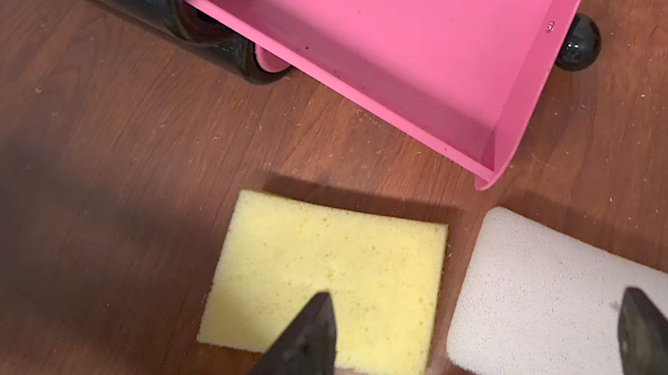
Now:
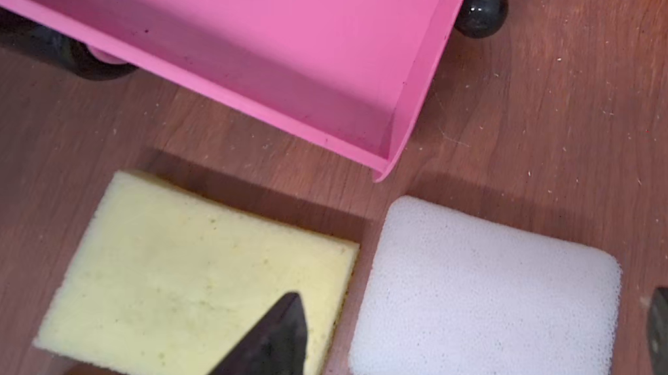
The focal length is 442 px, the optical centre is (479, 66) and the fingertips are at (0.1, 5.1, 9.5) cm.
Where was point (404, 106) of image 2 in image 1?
[505, 125]
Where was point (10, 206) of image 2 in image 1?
[179, 181]
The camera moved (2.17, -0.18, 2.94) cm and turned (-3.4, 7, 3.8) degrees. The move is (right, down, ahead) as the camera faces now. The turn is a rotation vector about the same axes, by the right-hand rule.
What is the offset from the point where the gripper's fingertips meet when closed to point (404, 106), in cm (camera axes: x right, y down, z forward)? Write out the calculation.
Same point in image 1: (505, 125)
Lens distortion: small
Corrected for the turn = (505, 125) rotated by (3.4, -7, -3.8) degrees = (454, 98)
Shift in x = 454 - 404 = 50 px
Pixels from centre = 454 - 479 = -25 px
Depth = (focal length · move right - pixels from centre · move ahead) / shift = (442 · 2.17 - (-25) · 2.94) / 50 = (959.14 - (-73.5)) / 50 = 1032.64 / 50 = 20.7 cm
Right of the camera ≈ -3.5 cm
Down from the camera ≈ 1.7 cm
Offset = (right, down, depth) - fingertips = (-3.5, 1.7, 20.7) - (0.1, 5.1, 9.5) = (-3.6, -3.4, 11.2) cm
Between the fingers? no
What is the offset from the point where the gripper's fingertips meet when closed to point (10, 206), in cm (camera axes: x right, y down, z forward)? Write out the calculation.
Same point in image 1: (179, 181)
Lens distortion: small
Corrected for the turn = (179, 181) rotated by (3.4, -7, -3.8) degrees = (107, 186)
Shift in x = 107 - 10 = 97 px
Pixels from centre = 107 - 479 = -372 px
Depth = (focal length · move right - pixels from centre · move ahead) / shift = (442 · 2.17 - (-372) · 2.94) / 97 = (959.14 - (-1093.68)) / 97 = 2052.82 / 97 = 21.2 cm
Right of the camera ≈ -22.6 cm
Down from the camera ≈ 6.3 cm
Offset = (right, down, depth) - fingertips = (-22.6, 6.3, 21.2) - (0.1, 5.1, 9.5) = (-22.7, 1.2, 11.7) cm
Between the fingers? no
